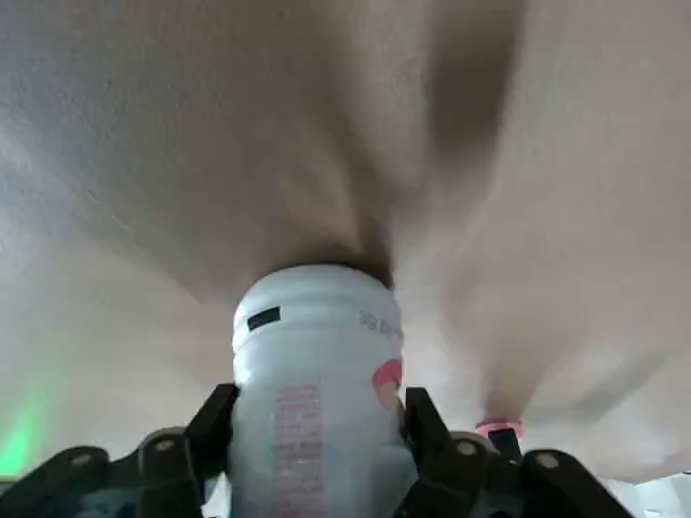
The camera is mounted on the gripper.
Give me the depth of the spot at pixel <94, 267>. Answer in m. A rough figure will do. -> 0.14 m.
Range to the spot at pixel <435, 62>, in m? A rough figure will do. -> 0.09 m.
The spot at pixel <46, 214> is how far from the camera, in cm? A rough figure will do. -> 12 cm.
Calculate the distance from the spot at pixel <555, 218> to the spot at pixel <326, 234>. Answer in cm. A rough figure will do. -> 7 cm.
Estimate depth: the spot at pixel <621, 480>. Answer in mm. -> 788 mm.
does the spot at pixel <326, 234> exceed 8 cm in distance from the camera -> Yep.
